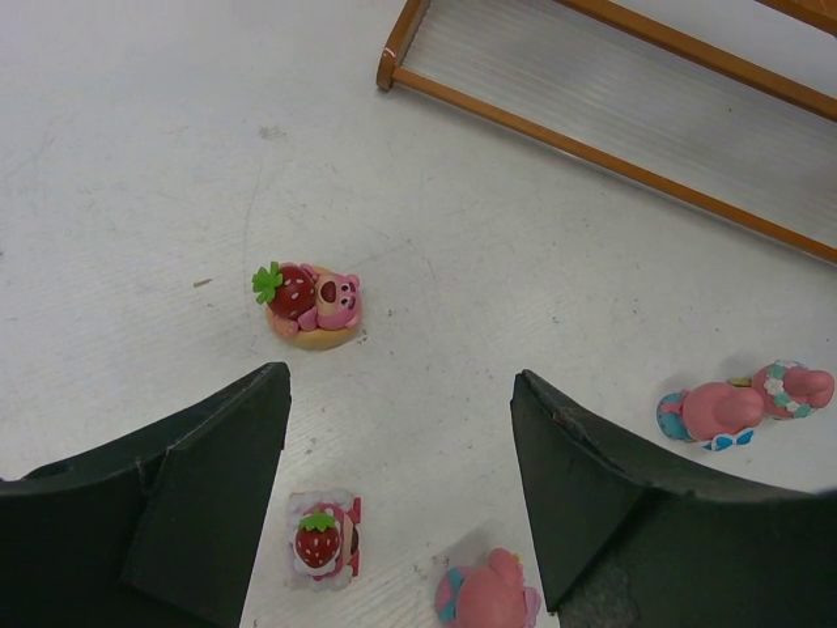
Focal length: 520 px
In the approach direction, what's the distance between the fingertips and the strawberry toy near (283,287), in cm? 12.0
does the gripper need to shift right to line up with the pink figurine near (791,389) Yes
my fingertips and the pink toy near (489,595): how far apart, in cm? 17.6
How far to the left or right of where the gripper is pointing is the strawberry toy near (283,287), in cm? 7.3 to the left
